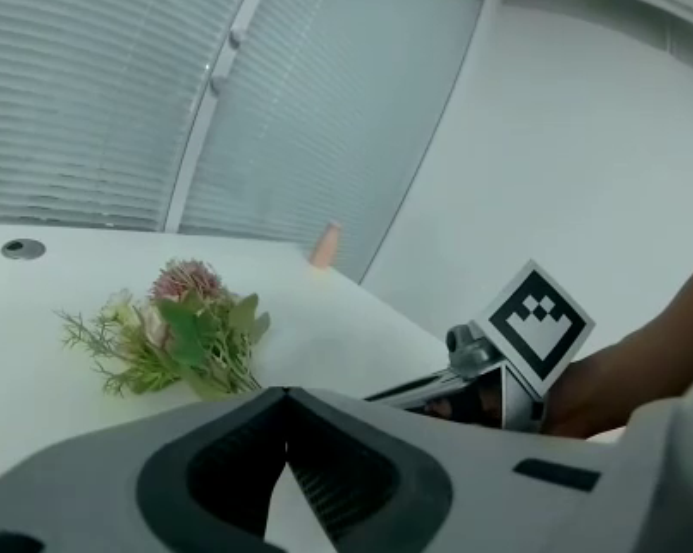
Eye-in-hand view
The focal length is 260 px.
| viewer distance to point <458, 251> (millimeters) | 1268 |
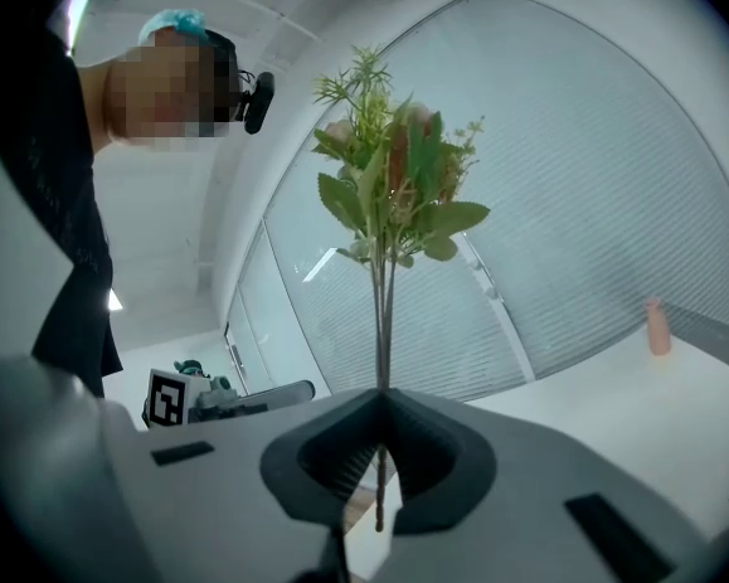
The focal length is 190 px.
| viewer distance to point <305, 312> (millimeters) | 1206 |
